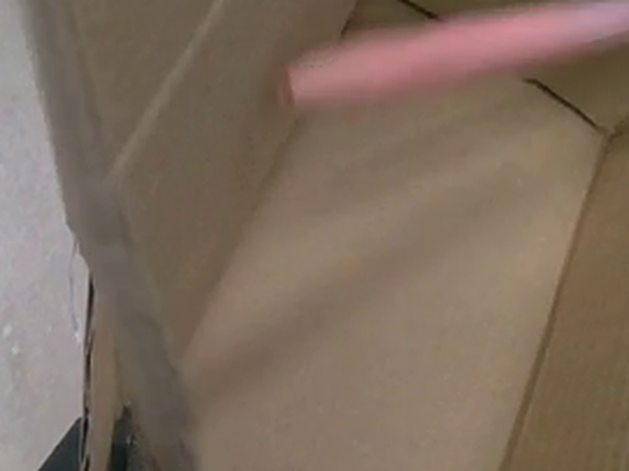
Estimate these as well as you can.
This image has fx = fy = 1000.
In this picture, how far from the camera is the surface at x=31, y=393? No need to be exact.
23 cm
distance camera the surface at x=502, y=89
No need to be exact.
31 cm
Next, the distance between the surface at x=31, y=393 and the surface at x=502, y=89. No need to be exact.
17 cm
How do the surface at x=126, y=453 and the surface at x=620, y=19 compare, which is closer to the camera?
The surface at x=126, y=453
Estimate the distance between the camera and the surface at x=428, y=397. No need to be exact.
26 cm
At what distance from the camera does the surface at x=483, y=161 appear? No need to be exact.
30 cm
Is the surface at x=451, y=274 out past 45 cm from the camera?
No
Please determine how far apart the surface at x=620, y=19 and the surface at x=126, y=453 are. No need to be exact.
21 cm
